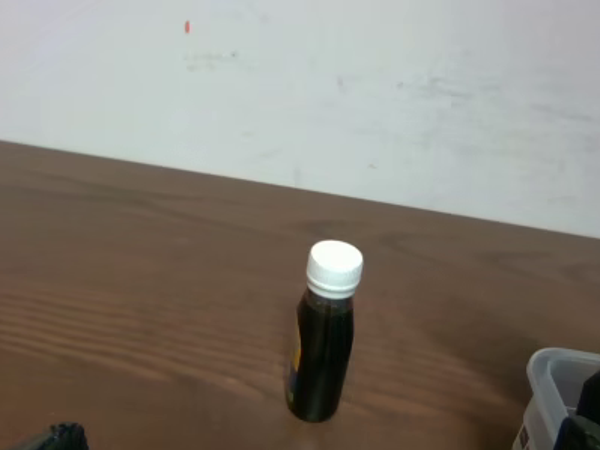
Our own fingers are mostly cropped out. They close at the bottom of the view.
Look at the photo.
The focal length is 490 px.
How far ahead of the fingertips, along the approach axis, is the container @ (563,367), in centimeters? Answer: ~11.7 cm
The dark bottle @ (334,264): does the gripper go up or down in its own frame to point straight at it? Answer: down
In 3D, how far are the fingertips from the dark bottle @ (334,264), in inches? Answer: ~6.7 in
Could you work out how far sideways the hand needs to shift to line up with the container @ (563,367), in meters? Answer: right 0.120 m
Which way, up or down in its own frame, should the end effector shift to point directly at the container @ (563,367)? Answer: down
